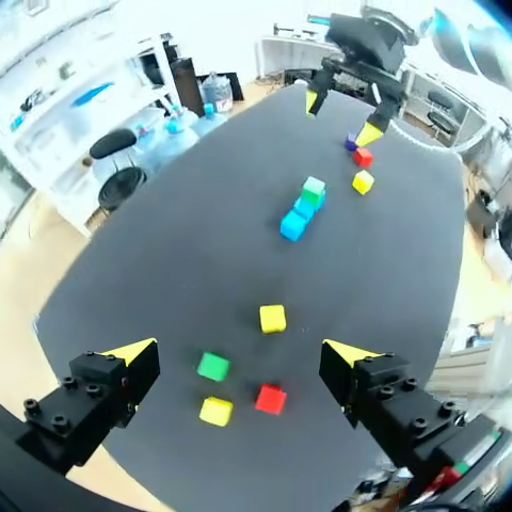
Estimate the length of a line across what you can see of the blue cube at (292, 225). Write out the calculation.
True size ≈ 4.1 cm
Edge pixels: (284, 237), (299, 216)
Size in pixels = √((299 − 284)² + (237 − 216)²) = 26 px
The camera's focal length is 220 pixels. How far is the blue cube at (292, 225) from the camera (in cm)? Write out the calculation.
Distance = focal length × true size / size in pixels = 220 × 4.1 / 26 = 34.7 cm
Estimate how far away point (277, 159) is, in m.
0.448
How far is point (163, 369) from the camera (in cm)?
29.3
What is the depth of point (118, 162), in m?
1.159
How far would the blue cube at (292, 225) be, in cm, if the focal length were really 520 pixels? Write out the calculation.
Distance = focal length × true size / size in pixels = 520 × 4.1 / 26 = 82.0 cm
